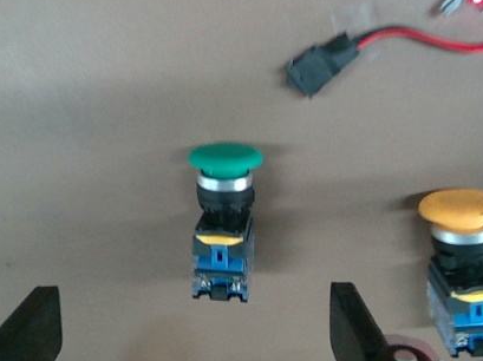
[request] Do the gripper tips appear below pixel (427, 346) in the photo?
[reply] No.
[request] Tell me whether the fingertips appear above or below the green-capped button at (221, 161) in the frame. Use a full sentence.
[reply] In the frame, the fingertips are below the green-capped button at (221, 161).
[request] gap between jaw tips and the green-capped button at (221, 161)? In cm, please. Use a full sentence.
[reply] The separation between the fingertips and the green-capped button at (221, 161) measures 7.8 cm.
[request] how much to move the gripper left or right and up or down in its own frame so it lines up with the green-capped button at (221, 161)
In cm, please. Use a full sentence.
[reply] To line the gripper up with the green-capped button at (221, 161) in its own frame, it should move 0.7 cm right and 3.7 cm up.
